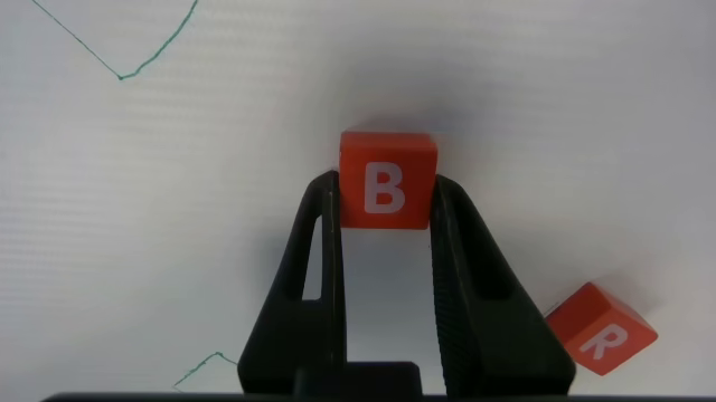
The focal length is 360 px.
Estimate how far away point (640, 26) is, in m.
0.109
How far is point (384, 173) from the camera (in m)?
0.111
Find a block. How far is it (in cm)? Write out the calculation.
Pixel: (388, 160)
Opposite edges: (339, 179), (434, 181)
Span in pixels = √((434 - 339)² + (181 - 179)²) = 95 px
Physical span ≈ 2.9 cm
Distance from the camera = focal length · physical span / span in pixels = 360 · 2.9 / 95 = 11.0 cm
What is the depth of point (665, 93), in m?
0.117
